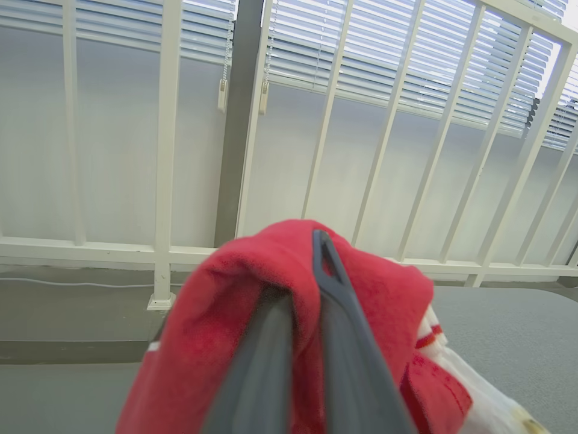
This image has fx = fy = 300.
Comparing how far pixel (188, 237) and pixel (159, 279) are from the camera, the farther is pixel (188, 237).
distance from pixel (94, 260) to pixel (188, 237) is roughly 289 millimeters
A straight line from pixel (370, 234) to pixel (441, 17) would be 668 millimeters long.
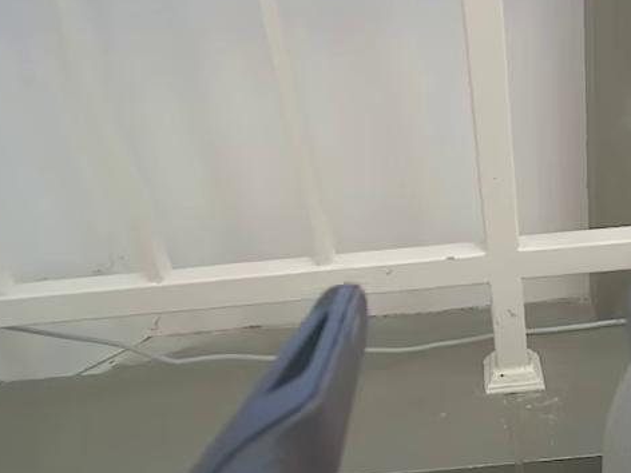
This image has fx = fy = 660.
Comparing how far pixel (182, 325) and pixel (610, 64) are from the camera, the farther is pixel (182, 325).
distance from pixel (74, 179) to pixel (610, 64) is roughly 781 millimeters
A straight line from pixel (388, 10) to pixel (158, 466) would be 628 millimeters long.
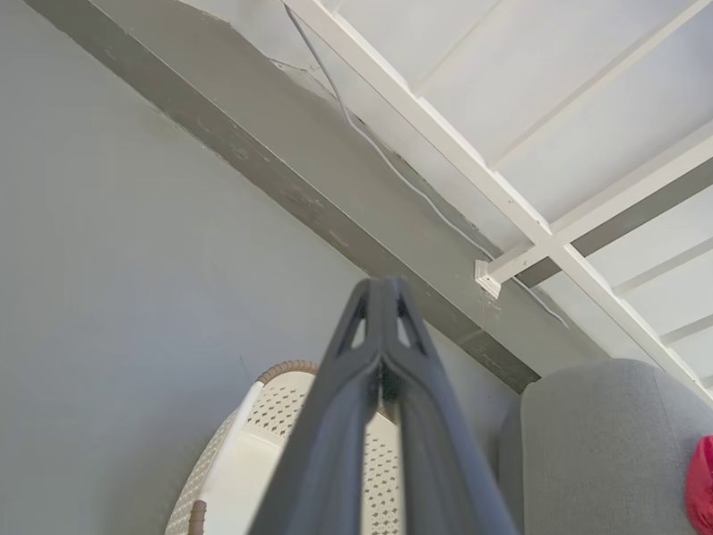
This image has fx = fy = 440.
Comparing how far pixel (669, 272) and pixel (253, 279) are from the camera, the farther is pixel (669, 272).
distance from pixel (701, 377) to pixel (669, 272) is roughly 387 millimeters
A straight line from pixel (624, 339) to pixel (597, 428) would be 723 millimeters long.
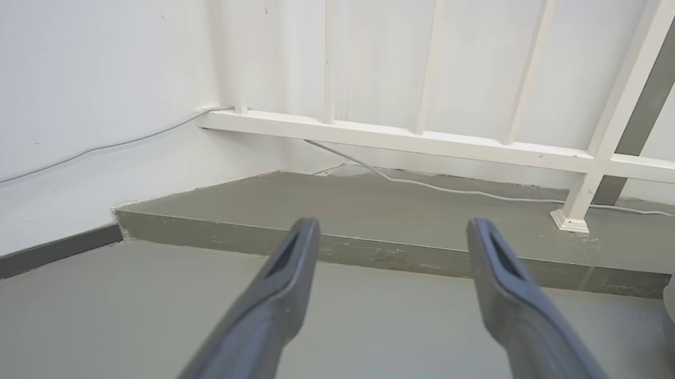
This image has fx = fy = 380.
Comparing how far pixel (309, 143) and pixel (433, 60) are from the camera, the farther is pixel (309, 143).
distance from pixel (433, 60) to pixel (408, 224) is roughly 342 millimeters
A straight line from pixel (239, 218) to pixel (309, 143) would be 270 millimeters long.
